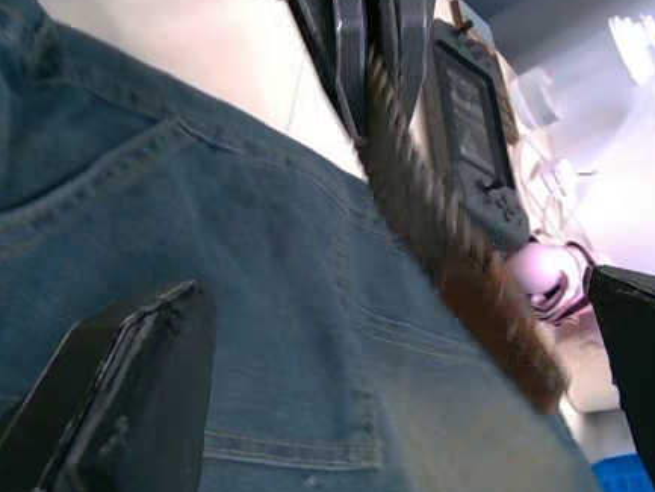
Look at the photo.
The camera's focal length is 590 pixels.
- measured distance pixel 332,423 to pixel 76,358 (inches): 7.9
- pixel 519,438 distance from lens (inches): 14.9
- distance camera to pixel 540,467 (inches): 15.0
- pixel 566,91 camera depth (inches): 27.7
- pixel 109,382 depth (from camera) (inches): 2.6
